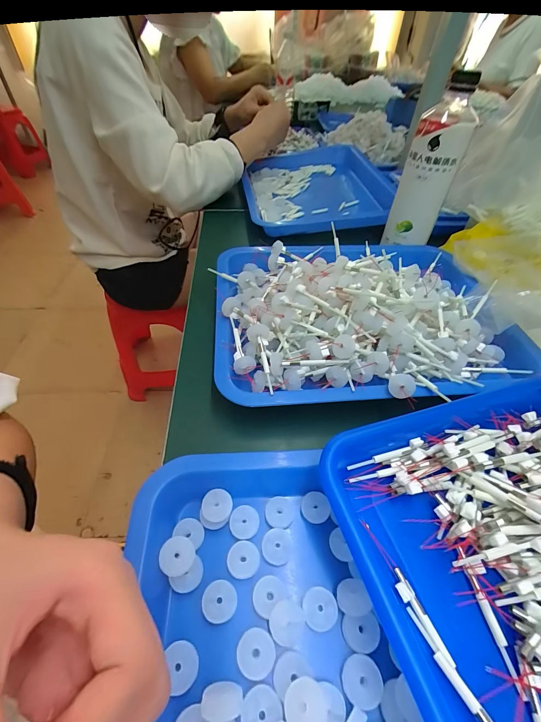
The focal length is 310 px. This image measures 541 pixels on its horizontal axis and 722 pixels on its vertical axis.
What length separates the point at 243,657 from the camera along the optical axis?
0.17 meters

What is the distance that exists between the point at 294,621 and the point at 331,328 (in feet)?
0.73

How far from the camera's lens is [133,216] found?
685 millimetres

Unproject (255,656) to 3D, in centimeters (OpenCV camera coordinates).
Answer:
(-0.8, 16.6, 17.3)

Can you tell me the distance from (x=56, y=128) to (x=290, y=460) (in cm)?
70.0

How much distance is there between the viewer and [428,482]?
0.682 ft

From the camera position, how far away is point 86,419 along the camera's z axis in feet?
4.05

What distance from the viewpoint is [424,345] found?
0.29 metres

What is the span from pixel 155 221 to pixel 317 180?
390mm

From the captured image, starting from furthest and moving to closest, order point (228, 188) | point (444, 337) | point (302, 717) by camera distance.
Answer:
point (228, 188), point (444, 337), point (302, 717)

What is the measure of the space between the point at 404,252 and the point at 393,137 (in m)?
0.47

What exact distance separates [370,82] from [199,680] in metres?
2.19

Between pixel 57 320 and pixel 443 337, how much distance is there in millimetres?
1643

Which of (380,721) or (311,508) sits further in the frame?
(311,508)

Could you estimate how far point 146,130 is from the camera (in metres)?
0.50

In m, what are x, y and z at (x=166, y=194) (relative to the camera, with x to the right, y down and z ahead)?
(-0.176, -0.283, 0.524)

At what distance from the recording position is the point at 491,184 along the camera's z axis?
1.386 feet

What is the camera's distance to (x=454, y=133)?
0.36 m

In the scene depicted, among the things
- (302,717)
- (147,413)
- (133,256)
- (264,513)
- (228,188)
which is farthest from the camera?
(147,413)

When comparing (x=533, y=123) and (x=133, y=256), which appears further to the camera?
(x=133, y=256)

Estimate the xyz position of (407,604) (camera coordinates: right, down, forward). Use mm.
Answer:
(74, 131, 166)

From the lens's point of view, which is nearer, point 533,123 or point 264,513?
point 264,513

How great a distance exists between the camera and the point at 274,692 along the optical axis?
164 mm
